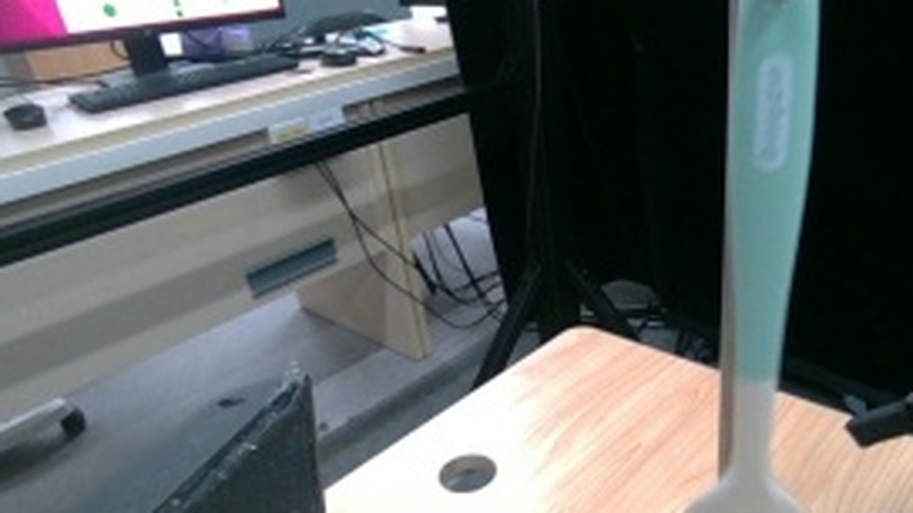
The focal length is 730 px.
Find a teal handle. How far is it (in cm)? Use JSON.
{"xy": [780, 21], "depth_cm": 14.6}
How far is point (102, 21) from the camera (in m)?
1.391
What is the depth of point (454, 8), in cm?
134.1
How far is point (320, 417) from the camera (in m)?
1.701
